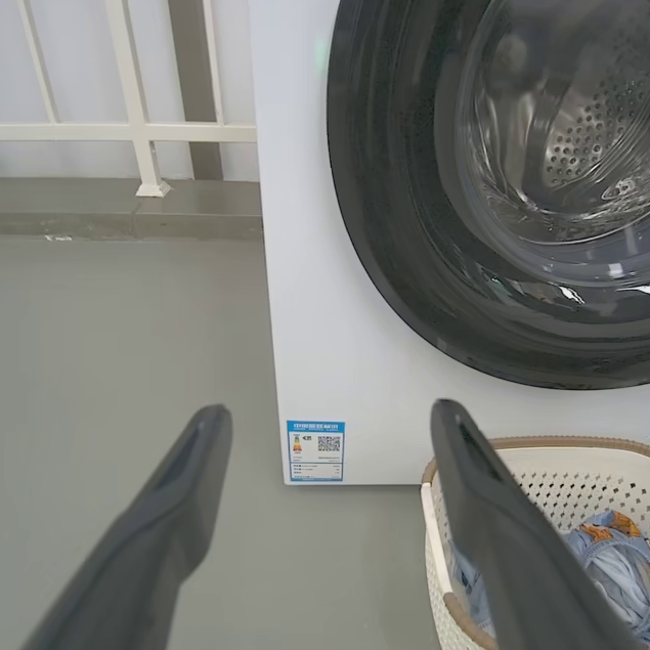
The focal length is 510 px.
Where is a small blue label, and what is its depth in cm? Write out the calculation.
Location: (317, 438)
Edges: (288, 450), (344, 450)
Size in pixels = 344 - 288 = 56 px
Physical size: about 6.2 cm
Distance from the camera = focal length * physical size / size in pixels = 510 * 6.2 / 56 = 56.5 cm
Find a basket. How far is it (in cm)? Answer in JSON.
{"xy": [586, 476], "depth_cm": 54.2}
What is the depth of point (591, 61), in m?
0.38
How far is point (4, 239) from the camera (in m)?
1.09
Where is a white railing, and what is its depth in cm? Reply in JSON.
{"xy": [139, 131], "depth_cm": 102.2}
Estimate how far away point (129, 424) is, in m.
0.68
